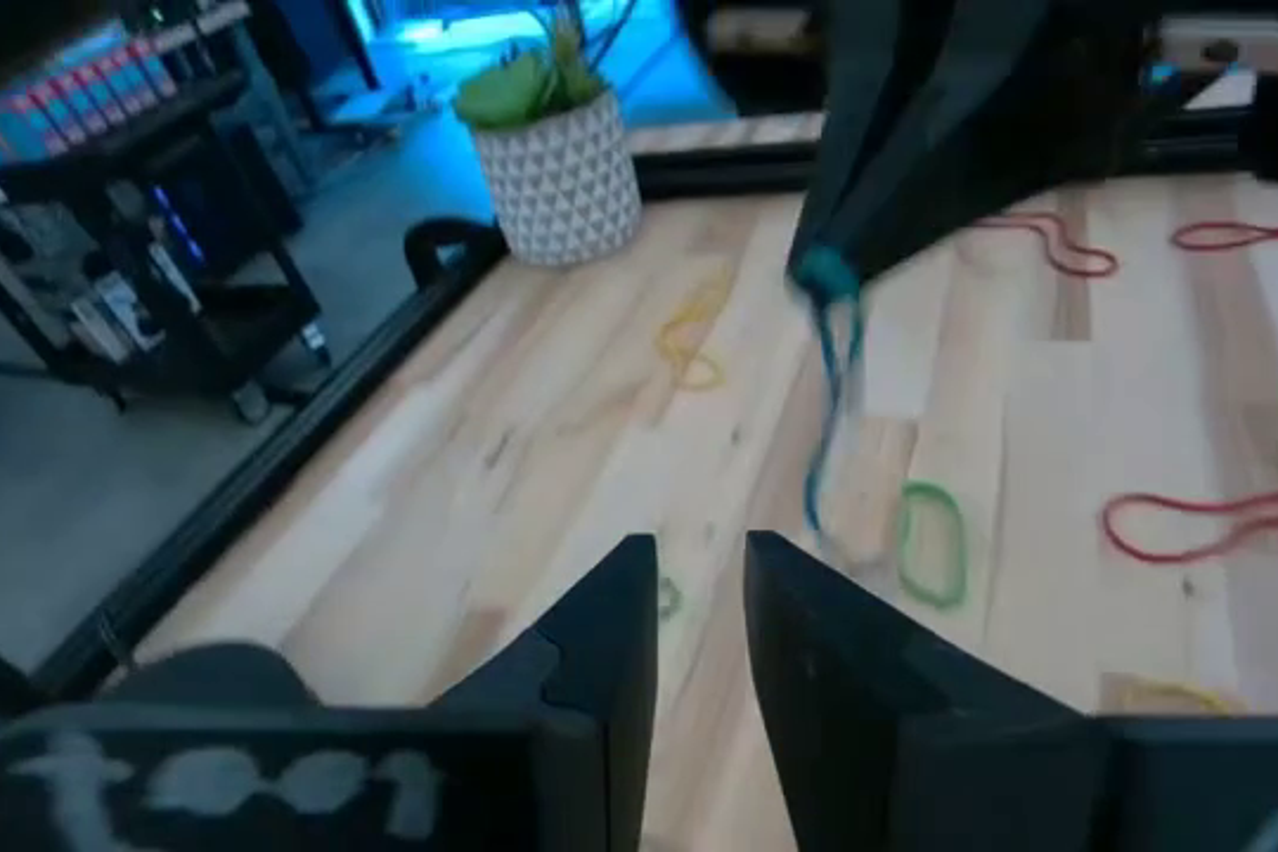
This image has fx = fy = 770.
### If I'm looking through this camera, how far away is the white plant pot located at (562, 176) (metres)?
roughly 0.640 metres

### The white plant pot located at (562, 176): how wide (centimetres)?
roughly 12.7 centimetres

